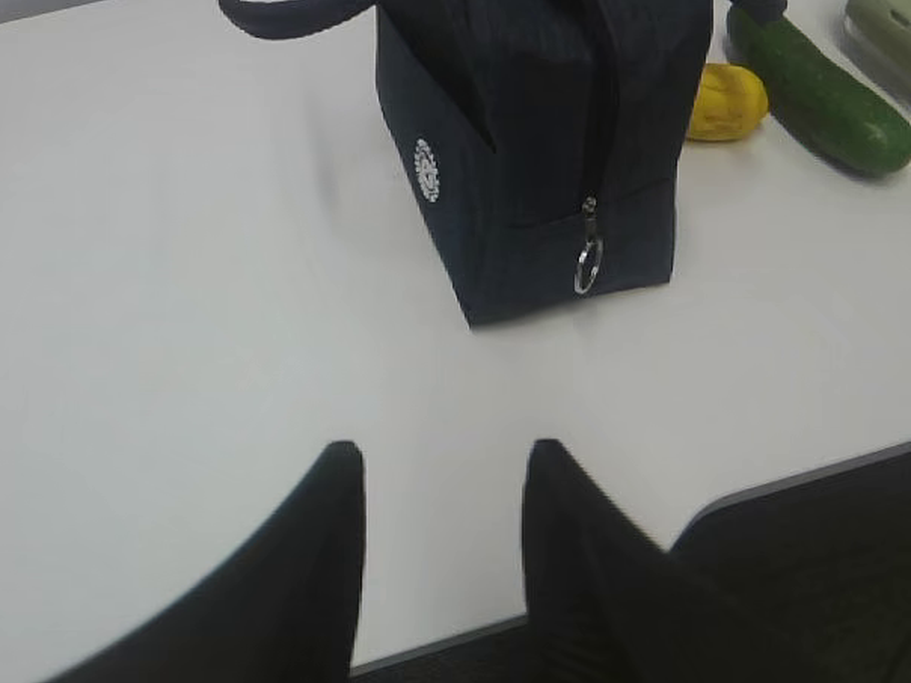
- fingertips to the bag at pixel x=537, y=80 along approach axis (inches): 8.2
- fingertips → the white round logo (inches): 12.1
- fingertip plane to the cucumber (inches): 14.5
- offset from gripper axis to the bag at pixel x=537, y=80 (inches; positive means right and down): 1.6, -1.9
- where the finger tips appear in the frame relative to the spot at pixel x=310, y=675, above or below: above
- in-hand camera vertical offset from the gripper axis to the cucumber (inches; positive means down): -0.7
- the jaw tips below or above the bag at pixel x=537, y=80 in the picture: below
